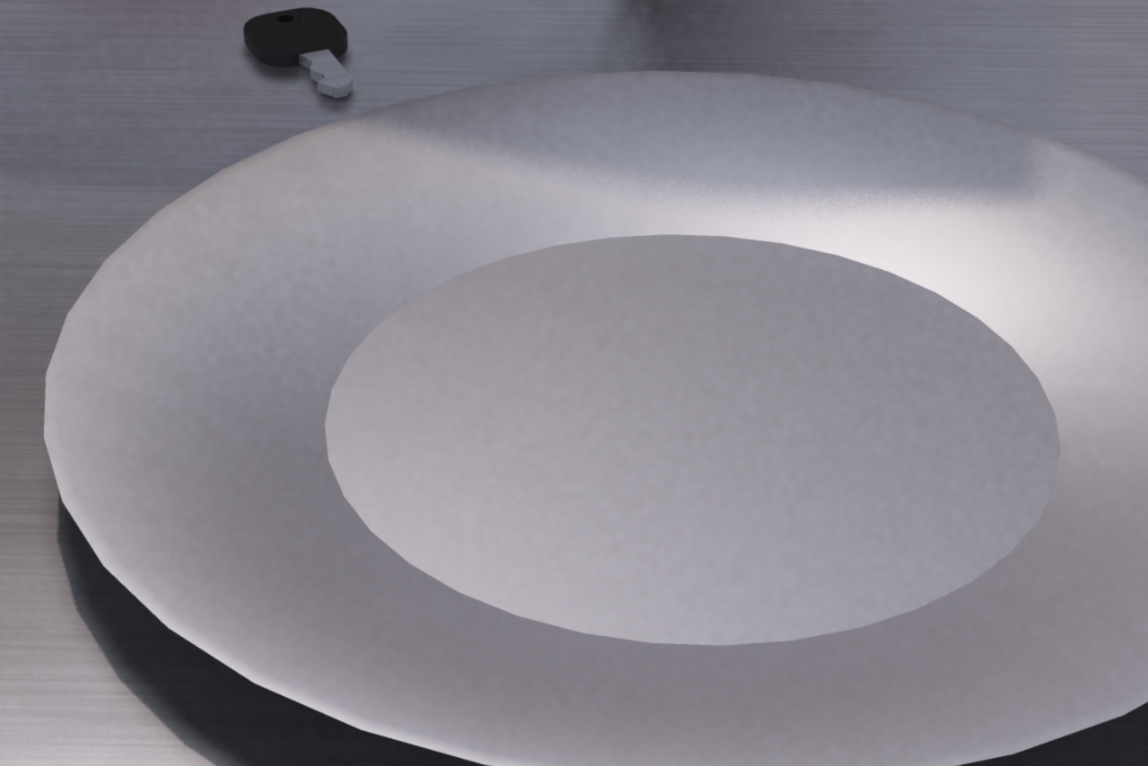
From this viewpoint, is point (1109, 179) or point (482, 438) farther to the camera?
point (1109, 179)

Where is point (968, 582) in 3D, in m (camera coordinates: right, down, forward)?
(0.070, 0.036, 0.527)

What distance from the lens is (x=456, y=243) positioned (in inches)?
24.45

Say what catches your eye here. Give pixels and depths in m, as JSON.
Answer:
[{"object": "plate", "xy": [638, 424], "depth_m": 0.569}]

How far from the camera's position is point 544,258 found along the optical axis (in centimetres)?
62.1

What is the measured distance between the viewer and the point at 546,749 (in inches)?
18.50

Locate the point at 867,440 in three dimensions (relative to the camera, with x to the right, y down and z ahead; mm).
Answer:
(56, 11, 565)

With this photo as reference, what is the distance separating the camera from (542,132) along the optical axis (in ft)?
2.128

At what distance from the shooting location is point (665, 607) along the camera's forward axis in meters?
0.520

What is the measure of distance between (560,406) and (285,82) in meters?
0.158

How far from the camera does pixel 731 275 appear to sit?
616 millimetres

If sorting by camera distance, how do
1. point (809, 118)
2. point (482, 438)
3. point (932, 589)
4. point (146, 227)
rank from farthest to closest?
point (809, 118)
point (146, 227)
point (482, 438)
point (932, 589)

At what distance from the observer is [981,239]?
61.9 cm

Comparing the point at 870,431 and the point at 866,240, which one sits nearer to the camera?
the point at 870,431

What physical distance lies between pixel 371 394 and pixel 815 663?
0.119 metres

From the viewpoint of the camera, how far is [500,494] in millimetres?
549

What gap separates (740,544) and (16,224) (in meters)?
0.193

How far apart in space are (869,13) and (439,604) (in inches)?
10.58
